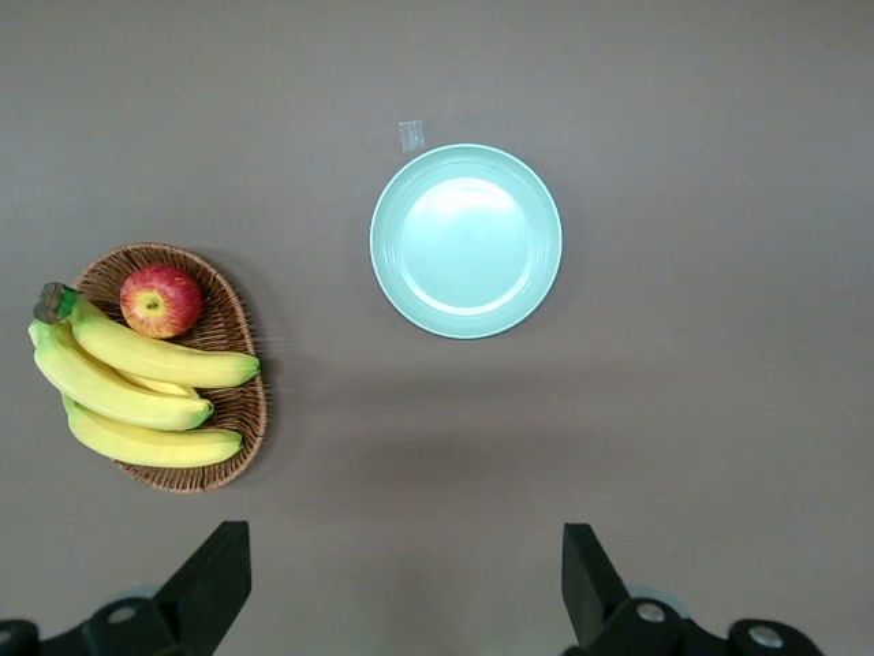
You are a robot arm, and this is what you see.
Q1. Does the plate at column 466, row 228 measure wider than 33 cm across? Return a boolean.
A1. false

